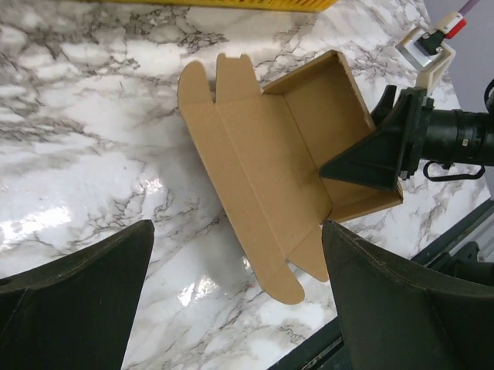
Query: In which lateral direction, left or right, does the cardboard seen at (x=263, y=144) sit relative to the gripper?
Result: right
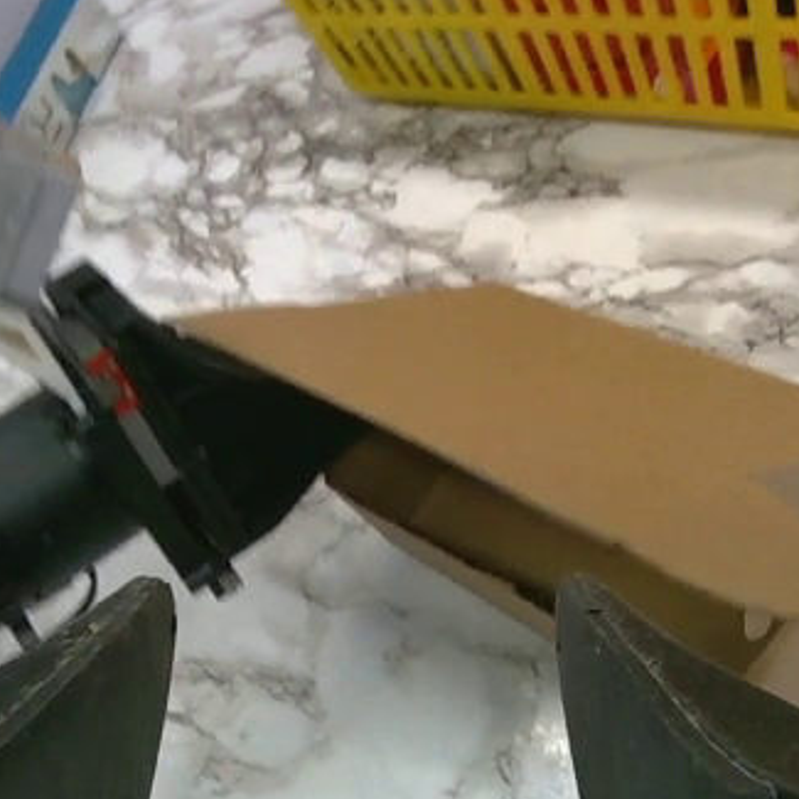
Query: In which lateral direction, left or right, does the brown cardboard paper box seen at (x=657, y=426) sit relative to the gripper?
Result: right
